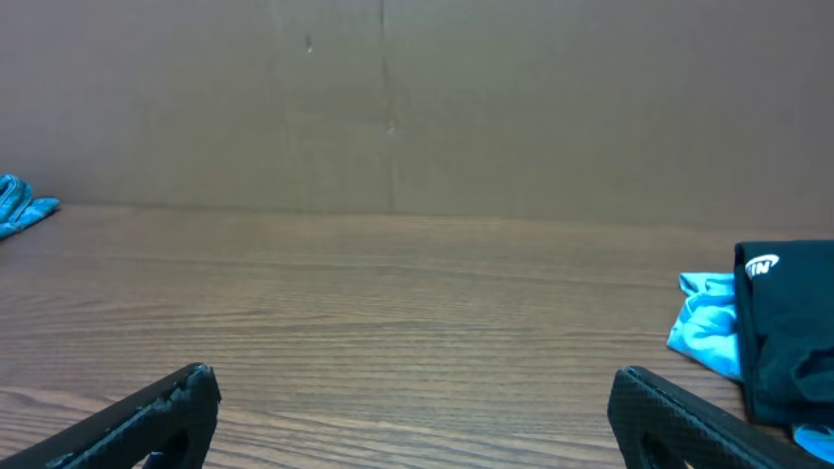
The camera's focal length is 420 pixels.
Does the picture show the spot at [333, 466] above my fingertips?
no
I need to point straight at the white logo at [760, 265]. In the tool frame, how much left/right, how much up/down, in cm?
right 29.0cm and down 9.9cm
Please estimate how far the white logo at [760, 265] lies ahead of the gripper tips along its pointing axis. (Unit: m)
0.239m
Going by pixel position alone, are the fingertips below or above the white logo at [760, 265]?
below
